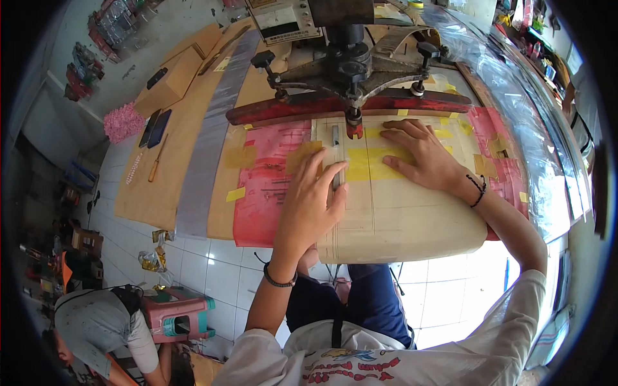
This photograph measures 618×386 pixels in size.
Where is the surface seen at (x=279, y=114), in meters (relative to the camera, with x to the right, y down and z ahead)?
(-0.048, -0.140, 0.348)

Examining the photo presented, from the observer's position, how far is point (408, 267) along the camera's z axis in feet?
3.12

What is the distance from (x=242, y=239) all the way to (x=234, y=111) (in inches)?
9.67

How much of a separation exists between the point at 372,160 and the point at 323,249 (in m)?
0.17

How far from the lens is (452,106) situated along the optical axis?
0.881ft

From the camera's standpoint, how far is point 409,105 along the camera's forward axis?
29.2 cm

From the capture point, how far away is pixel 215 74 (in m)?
0.56

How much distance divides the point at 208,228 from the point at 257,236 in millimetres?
110

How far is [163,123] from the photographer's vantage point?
527 mm

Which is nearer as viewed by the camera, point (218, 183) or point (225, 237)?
point (225, 237)

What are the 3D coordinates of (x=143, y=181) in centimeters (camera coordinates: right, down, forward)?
(-49.3, -2.6, 45.3)

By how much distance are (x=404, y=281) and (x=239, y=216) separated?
1.03m

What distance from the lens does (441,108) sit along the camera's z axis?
0.28 metres

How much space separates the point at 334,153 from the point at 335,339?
1.409 ft

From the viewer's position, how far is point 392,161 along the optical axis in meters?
0.30

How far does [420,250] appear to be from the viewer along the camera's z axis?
27.0 cm

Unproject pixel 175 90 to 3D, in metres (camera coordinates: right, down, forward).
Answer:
(-0.468, -0.361, 0.535)

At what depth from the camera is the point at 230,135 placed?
0.42 m

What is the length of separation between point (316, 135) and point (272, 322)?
0.37 meters

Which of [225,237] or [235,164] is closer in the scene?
[225,237]
